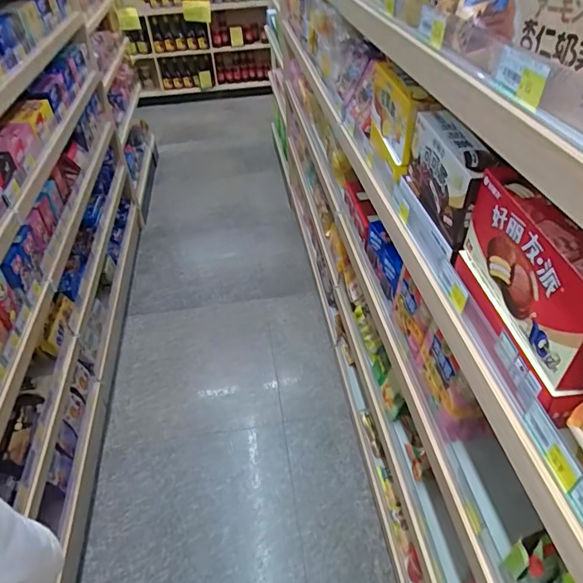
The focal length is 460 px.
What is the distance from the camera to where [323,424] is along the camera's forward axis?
154.7cm

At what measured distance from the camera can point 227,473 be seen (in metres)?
1.443

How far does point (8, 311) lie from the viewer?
1.055 metres

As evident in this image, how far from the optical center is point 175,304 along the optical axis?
197.9cm

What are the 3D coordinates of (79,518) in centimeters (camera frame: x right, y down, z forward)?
(-62.2, 66.5, 134.3)

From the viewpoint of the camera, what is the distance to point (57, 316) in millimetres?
1359

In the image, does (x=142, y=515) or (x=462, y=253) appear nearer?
(x=462, y=253)

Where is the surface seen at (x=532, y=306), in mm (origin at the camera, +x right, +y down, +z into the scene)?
(244, 15, 465)

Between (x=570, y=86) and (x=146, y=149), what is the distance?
104.12 inches

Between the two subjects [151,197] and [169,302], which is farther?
[151,197]

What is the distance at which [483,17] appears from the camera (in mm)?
520

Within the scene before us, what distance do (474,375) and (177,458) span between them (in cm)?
113.8

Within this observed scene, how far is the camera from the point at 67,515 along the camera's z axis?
4.246 feet

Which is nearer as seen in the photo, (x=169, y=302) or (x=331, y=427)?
(x=331, y=427)

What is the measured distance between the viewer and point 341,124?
1109 millimetres

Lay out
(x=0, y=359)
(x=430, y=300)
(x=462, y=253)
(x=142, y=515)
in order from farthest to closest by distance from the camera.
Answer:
(x=142, y=515) → (x=0, y=359) → (x=430, y=300) → (x=462, y=253)

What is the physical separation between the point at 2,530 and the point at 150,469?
1.291 meters

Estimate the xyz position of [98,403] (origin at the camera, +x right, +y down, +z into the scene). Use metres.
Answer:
(-0.636, 0.370, 1.517)

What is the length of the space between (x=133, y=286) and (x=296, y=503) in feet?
4.074

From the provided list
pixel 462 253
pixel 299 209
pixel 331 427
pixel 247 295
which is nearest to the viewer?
pixel 462 253

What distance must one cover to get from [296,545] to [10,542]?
46.57 inches

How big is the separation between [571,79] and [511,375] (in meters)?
0.297

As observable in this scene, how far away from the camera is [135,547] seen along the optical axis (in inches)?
50.72
